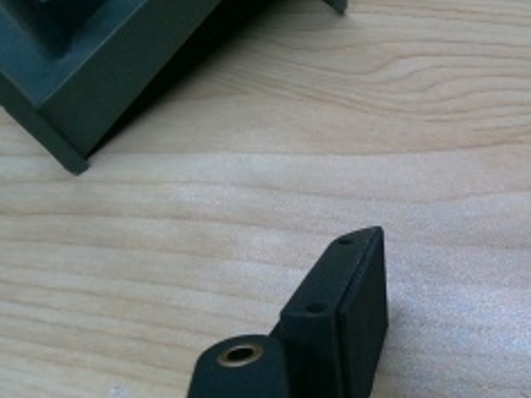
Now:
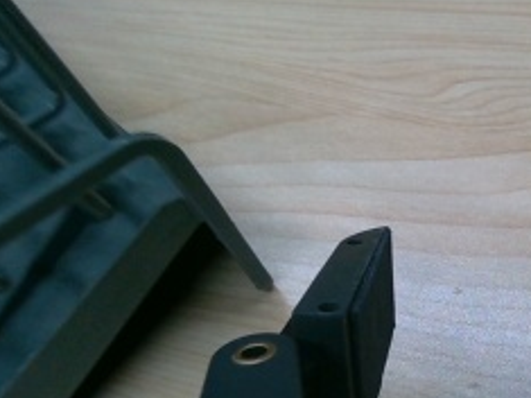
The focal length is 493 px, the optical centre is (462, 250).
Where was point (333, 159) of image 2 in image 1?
[239, 150]
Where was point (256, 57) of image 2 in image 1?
hidden
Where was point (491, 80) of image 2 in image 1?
[441, 56]
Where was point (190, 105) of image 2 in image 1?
hidden
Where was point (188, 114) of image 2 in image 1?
hidden
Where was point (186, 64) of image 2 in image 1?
hidden
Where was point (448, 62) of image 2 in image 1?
[391, 31]
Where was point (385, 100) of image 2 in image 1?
[310, 76]
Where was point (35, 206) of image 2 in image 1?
out of view
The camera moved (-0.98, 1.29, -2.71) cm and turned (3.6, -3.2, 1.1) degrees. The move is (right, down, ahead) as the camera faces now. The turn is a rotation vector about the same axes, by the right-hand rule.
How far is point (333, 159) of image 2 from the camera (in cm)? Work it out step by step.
In image 1: (239, 150)
Lens distortion: small
Corrected for the turn = (239, 150) rotated by (-3.6, 3.2, -1.1) degrees = (272, 188)
Shift in x = 272 - 333 = -61 px
Pixels from centre = 272 - 462 = -190 px
Depth = (focal length * move right - pixels from centre * move ahead) / shift = (493 * (-0.98) - (-190) * (-2.71)) / (-61) = (-483.14 - 514.9) / (-61) = -998.04 / (-61) = 16.4 cm
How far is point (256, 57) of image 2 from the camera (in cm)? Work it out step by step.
In image 1: hidden, so can't triangulate
Depth: about 19.5 cm
